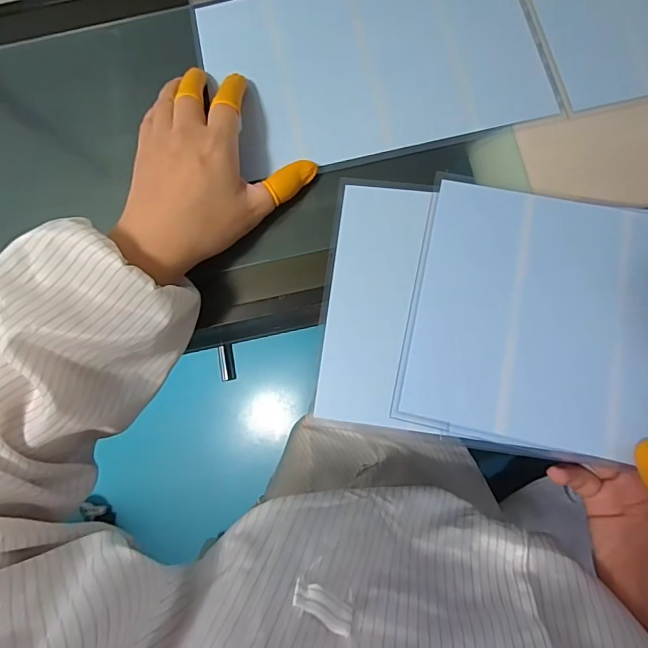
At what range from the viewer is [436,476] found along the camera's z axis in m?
0.418

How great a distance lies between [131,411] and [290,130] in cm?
23.3

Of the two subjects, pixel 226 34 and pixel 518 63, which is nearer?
pixel 518 63

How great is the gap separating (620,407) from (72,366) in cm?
34.1

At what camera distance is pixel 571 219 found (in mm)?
298

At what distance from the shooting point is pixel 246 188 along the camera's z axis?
1.012ft

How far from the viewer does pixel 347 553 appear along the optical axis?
9.95 inches

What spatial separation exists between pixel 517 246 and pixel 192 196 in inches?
8.76

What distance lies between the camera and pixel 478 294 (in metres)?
0.303

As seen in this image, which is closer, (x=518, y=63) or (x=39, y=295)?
(x=39, y=295)

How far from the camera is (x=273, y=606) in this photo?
0.703 feet

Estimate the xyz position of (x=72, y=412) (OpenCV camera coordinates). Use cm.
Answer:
(-14.3, 4.8, 27.6)

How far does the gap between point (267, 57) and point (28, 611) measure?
38.3 cm

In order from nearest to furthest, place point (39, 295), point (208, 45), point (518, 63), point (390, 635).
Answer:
1. point (390, 635)
2. point (39, 295)
3. point (518, 63)
4. point (208, 45)

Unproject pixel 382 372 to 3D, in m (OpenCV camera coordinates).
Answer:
(0.041, 0.030, 0.305)

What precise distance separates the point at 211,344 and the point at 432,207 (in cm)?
19.7

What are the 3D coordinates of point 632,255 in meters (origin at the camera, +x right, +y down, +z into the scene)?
(0.215, -0.049, 0.293)

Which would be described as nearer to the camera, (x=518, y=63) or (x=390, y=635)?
(x=390, y=635)

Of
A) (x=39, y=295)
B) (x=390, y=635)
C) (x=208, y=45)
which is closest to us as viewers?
(x=390, y=635)

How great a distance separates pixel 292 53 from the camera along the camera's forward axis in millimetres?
353

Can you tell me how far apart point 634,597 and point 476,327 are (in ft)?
0.605

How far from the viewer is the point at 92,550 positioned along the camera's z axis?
0.835ft

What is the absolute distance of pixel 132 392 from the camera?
310 mm
